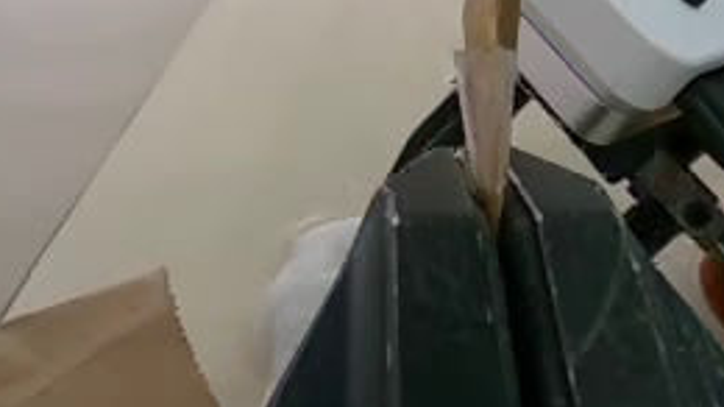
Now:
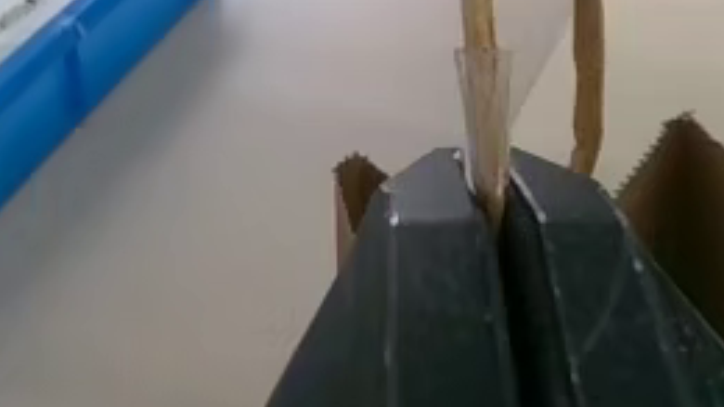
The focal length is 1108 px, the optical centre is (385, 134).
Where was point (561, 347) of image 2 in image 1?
on the gripper
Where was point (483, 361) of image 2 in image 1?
on the gripper
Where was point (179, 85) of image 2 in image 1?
out of view
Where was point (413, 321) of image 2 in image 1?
on the gripper
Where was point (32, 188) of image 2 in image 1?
out of view
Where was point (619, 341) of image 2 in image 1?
on the gripper
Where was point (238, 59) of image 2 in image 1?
out of view
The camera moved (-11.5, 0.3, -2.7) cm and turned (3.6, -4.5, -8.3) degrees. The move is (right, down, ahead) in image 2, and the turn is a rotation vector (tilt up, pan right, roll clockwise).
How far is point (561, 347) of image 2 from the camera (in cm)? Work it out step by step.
Same point in image 1: it moves with the camera, so can't triangulate
Depth ≈ 6.5 cm
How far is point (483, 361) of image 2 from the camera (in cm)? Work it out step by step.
Same point in image 1: it moves with the camera, so can't triangulate
Depth ≈ 6.5 cm
